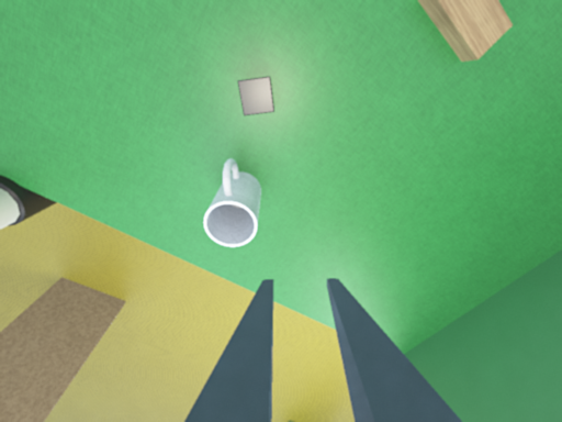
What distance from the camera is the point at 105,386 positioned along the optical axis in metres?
1.996

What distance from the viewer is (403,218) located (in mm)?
438

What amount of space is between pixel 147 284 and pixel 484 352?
160.3cm

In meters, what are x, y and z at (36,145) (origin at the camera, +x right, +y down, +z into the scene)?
(-0.377, -0.101, 0.360)

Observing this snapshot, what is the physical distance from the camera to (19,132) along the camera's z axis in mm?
351

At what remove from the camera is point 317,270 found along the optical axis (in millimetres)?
494

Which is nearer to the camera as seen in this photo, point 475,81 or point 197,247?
point 475,81

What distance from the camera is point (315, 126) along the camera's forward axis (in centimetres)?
35.8

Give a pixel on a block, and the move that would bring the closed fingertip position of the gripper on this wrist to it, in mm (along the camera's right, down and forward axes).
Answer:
[256,96], offset (-42, -184, 176)

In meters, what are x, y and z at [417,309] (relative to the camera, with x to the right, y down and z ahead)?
(0.328, 0.235, 0.559)

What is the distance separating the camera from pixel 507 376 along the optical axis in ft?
1.503

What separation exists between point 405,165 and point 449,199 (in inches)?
4.56

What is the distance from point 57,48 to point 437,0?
47.3 centimetres

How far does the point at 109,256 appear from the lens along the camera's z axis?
1.355 meters

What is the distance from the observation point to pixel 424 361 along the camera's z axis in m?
0.594

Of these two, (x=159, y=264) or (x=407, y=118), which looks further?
(x=159, y=264)

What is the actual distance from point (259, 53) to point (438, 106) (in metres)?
0.272

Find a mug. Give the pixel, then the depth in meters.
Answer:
[229, 217], 0.378 meters
